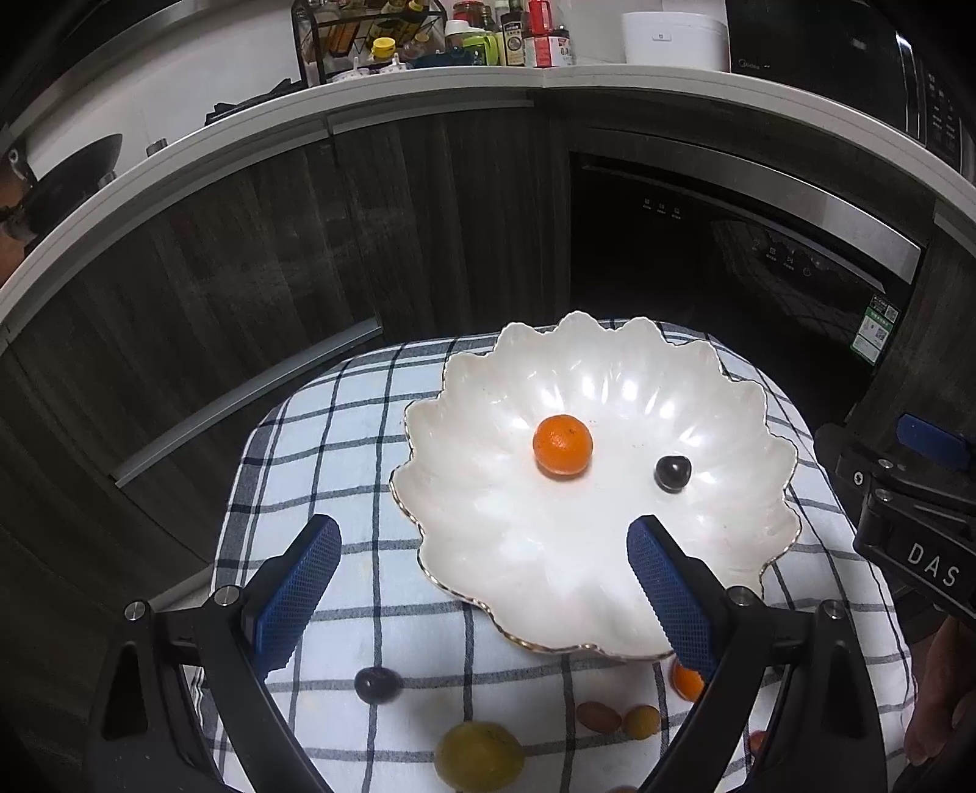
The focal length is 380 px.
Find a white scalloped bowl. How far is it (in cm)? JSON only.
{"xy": [534, 549], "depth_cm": 25.0}
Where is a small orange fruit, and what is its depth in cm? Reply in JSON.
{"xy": [564, 441], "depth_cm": 27.2}
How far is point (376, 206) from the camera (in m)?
0.48
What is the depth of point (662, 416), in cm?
30.9
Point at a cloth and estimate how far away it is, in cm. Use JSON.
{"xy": [323, 452], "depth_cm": 33.4}
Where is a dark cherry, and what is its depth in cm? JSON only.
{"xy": [672, 472], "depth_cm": 25.6}
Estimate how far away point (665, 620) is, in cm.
7.8
